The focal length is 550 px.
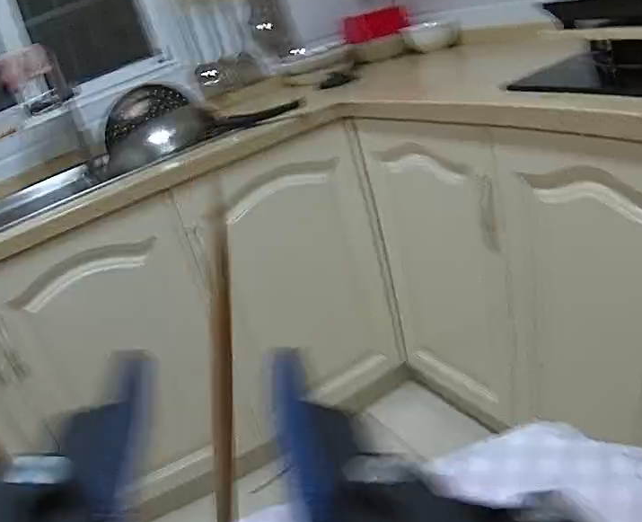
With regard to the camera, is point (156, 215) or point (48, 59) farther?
point (48, 59)

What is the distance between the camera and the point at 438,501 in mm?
79

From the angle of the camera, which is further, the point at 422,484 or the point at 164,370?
the point at 164,370

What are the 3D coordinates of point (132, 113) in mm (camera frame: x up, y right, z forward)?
(361, -454, 1266)

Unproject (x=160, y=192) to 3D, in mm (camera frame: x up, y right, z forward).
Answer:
(131, -306, 1025)

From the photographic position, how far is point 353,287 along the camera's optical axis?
1.320 metres

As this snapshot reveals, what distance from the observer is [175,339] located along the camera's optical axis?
111.4cm

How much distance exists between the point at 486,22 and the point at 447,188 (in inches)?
27.35

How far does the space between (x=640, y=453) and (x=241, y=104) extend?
1.338 metres

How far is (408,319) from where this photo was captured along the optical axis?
137.3 cm

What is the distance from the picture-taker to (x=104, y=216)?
3.222 ft

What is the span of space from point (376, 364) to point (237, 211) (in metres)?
0.575

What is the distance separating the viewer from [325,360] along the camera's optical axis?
4.393ft

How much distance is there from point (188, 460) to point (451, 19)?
55.05 inches

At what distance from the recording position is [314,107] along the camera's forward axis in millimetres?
1157

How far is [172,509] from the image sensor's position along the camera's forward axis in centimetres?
123.1

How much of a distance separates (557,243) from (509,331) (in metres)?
0.257

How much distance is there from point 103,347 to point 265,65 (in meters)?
1.022

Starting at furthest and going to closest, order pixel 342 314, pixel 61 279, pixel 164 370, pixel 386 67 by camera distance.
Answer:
pixel 386 67, pixel 342 314, pixel 164 370, pixel 61 279

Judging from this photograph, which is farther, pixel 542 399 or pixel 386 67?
pixel 386 67

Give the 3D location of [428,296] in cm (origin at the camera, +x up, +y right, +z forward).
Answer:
(-8.1, 24.5, 124.0)

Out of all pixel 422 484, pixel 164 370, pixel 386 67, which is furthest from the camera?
pixel 386 67

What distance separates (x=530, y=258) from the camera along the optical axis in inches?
35.62
